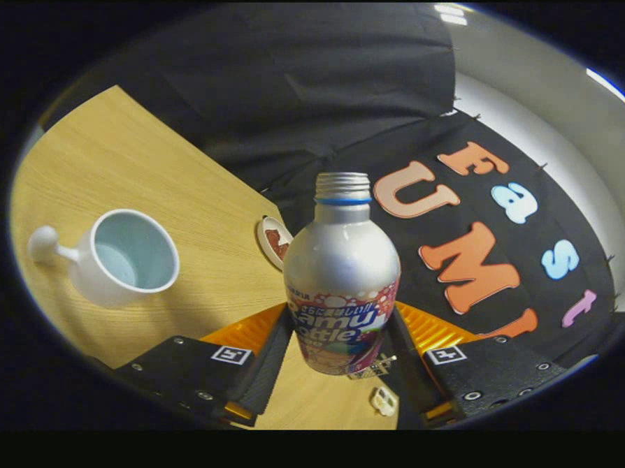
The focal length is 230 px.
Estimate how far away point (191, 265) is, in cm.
25.4
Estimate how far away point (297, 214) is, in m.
0.840
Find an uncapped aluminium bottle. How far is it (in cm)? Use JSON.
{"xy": [342, 265], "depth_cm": 9.9}
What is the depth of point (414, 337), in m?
0.094
